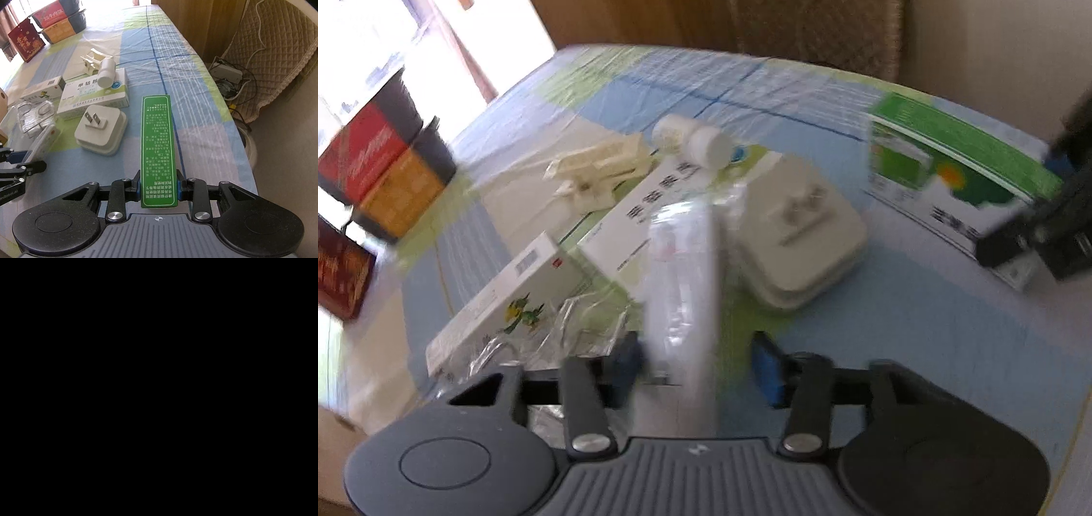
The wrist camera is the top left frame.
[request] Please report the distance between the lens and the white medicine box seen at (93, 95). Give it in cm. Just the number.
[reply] 21.1
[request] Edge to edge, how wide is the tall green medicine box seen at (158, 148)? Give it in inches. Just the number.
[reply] 1.1
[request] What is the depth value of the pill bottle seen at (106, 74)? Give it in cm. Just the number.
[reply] 19.7
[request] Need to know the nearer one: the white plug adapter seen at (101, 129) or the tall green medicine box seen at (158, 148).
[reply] tall green medicine box
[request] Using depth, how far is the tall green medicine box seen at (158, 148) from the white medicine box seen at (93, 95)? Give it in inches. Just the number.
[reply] 6.1
